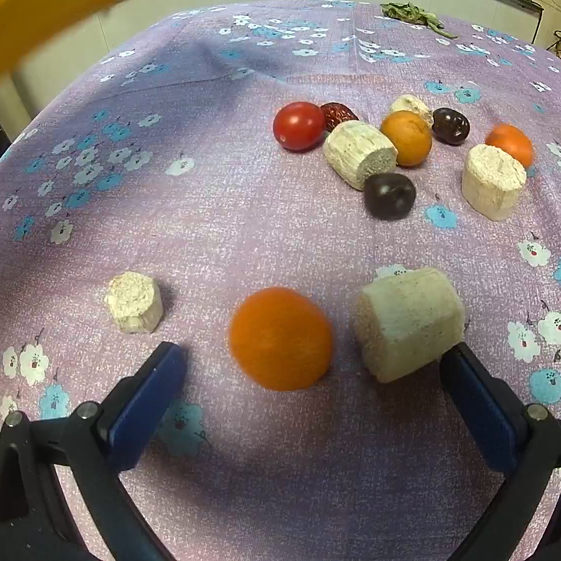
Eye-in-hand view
Operator: If this photo were placed immediately to the left of another photo, would the purple flowered cloth at x=154, y=167 be closer to the join than to this photo's outer edge?
Robot: no
Operator: Moving your eyes upward from the bottom of the picture, which do you hit first: the orange at x=279, y=334 or the red tomato at x=298, y=127?
Robot: the orange
Operator: Suppose I mirror this picture across its vertical axis. Would the purple flowered cloth at x=154, y=167 then appear on the right or left?
Robot: right
